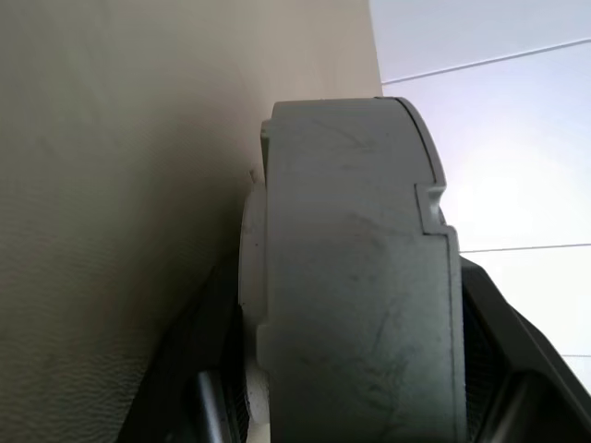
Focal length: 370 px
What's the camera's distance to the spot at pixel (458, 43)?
Looks like 21.2 inches.
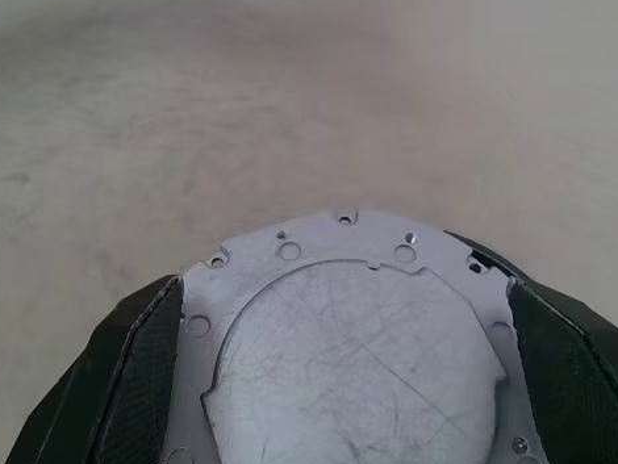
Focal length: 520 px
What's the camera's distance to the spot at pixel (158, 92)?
Looks like 8.2 inches.
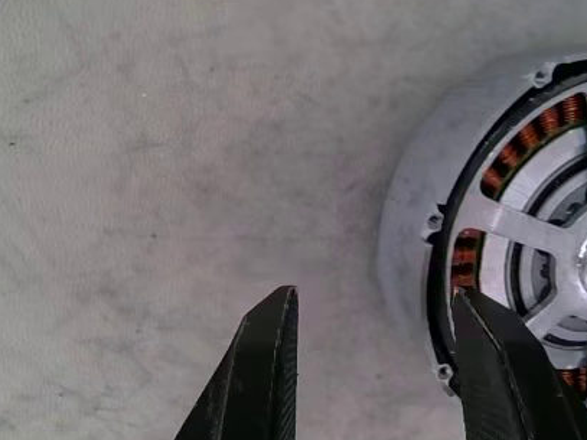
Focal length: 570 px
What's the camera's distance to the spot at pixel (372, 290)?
Looks like 5.5 inches.
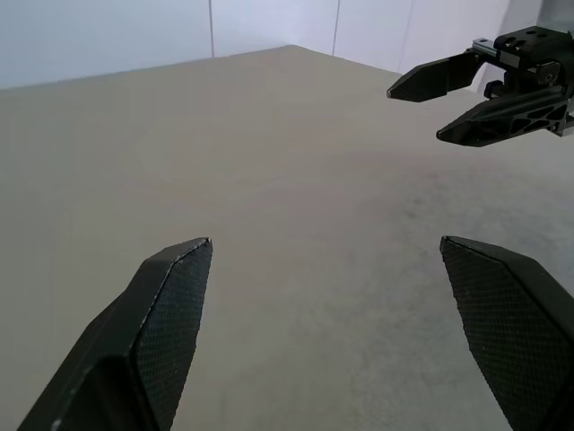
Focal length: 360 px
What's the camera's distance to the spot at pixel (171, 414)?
Looks like 2.8 inches.
